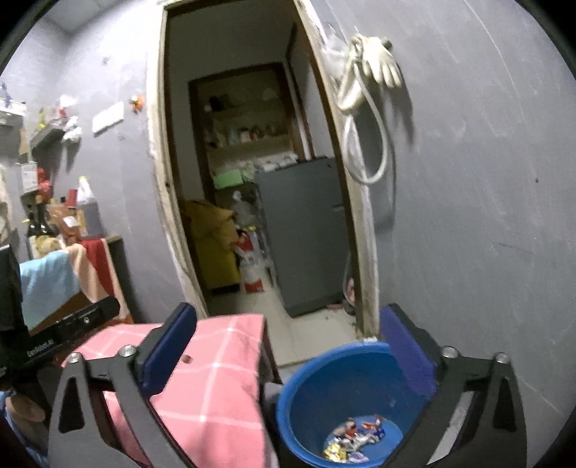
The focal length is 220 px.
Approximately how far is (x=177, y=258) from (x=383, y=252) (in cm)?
80.9

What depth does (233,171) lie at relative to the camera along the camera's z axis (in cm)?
179.6

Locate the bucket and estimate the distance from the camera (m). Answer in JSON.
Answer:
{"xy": [317, 392], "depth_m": 0.376}

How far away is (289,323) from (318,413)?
34.58 inches

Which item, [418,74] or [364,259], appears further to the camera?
[364,259]

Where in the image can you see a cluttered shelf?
(68, 212)

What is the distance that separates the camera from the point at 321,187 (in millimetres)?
1151

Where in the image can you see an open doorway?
(252,180)

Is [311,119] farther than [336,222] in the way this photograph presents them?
Yes

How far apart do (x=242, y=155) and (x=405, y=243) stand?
1.655m

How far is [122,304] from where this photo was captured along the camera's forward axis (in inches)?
23.49

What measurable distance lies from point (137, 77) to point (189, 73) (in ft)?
4.748

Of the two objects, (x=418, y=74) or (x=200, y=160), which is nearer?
(x=418, y=74)

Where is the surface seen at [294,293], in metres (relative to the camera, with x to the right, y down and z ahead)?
(0.048, 0.307, 1.231)

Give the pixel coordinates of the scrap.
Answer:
[186, 358]

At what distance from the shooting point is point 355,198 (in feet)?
2.679

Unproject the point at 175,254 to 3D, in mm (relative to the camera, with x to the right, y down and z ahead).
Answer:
(-415, 55, 756)

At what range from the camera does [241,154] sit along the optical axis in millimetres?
1918

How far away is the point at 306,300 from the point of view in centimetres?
125.5

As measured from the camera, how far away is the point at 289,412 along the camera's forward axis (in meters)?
0.287

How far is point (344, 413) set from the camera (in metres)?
0.418
